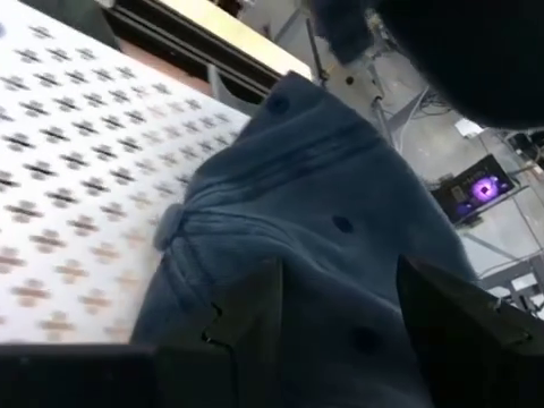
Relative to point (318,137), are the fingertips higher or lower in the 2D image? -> Lower
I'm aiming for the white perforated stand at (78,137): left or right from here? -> Left
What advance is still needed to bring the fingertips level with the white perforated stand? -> 1.4 inches
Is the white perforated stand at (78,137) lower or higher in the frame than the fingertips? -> Higher
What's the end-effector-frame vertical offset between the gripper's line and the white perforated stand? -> Up by 1.3 inches
